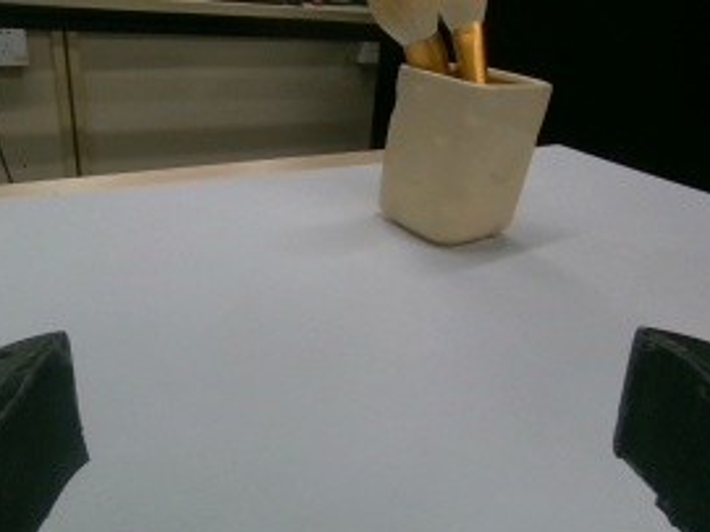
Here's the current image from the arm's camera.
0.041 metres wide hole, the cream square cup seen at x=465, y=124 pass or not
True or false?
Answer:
False.
